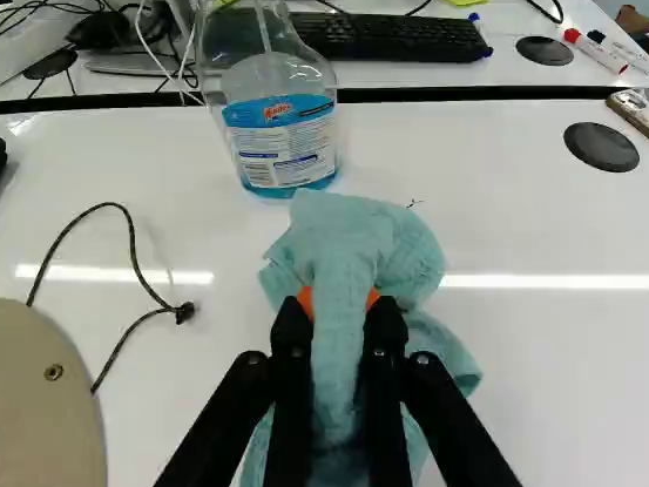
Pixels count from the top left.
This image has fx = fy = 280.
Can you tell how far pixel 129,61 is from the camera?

About 426 mm.

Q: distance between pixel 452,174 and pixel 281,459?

About 324 mm.

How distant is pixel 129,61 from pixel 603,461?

About 700 mm.

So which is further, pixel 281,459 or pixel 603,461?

Pixel 603,461.

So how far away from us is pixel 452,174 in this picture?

About 324 mm.

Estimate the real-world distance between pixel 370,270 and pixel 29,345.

About 301 mm.

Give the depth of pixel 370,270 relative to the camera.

About 134 mm.

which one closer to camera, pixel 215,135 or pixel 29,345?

Pixel 29,345.

